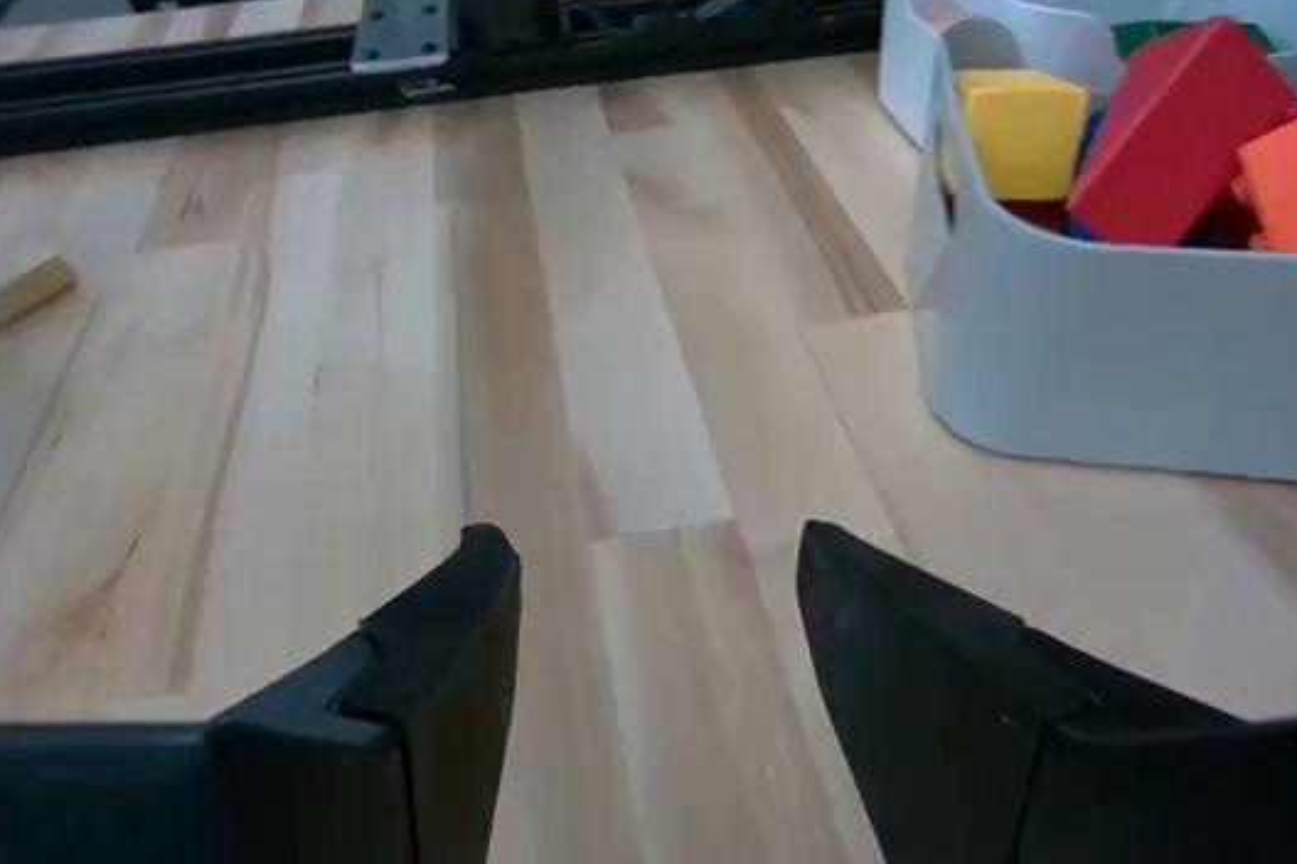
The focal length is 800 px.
* **width across the yellow brick at x=1025, y=109:** 2.8 cm.
